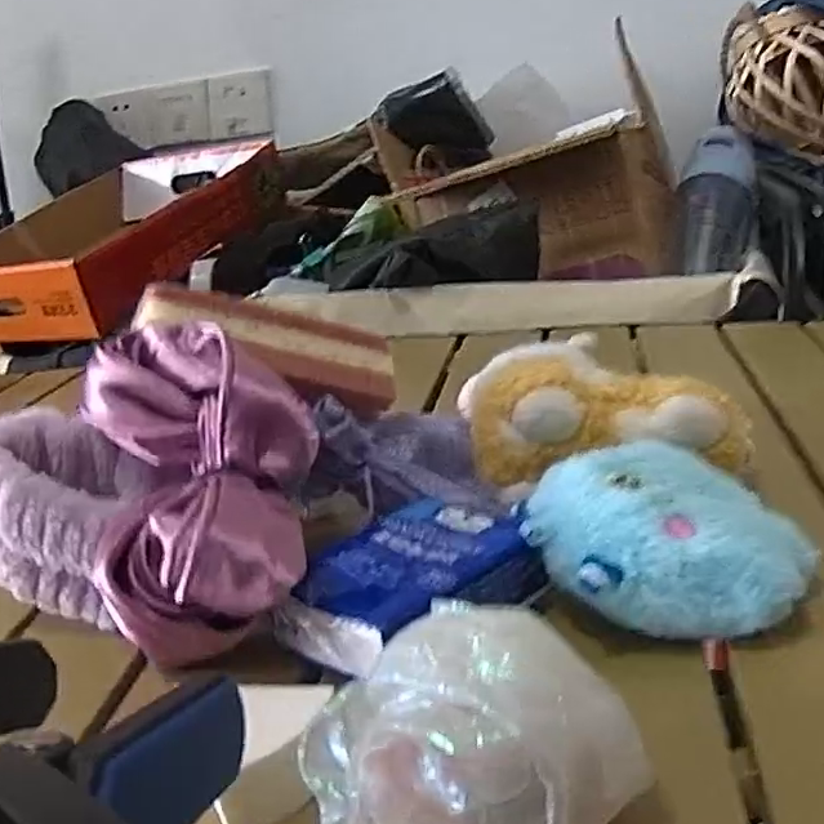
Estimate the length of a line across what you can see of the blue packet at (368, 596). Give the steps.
True span: about 8.1 cm
Edges: (279, 635), (521, 531)
Span in pixels = sqrt((521 - 279)^2 + (635 - 531)^2) = 263 px
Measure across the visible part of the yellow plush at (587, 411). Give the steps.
True span: about 10.0 cm
Edges: (465, 420), (735, 402)
Span in pixels = sqrt((735 - 465)^2 + (420 - 402)^2) = 271 px
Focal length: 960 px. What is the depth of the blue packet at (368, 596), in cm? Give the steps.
Distance from the camera = focal length * true span / span in pixels = 960 * 8.1 / 263 = 29.6 cm
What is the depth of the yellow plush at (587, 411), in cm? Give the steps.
Distance from the camera = focal length * true span / span in pixels = 960 * 10.0 / 271 = 35.4 cm
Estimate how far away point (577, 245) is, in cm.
81.2
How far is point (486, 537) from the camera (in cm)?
29.9
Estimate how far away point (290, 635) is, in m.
0.276
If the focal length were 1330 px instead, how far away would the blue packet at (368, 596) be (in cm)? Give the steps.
Distance from the camera = focal length * true span / span in pixels = 1330 * 8.1 / 263 = 41.0 cm
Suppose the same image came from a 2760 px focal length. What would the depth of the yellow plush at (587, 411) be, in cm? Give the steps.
Distance from the camera = focal length * true span / span in pixels = 2760 * 10.0 / 271 = 101.8 cm
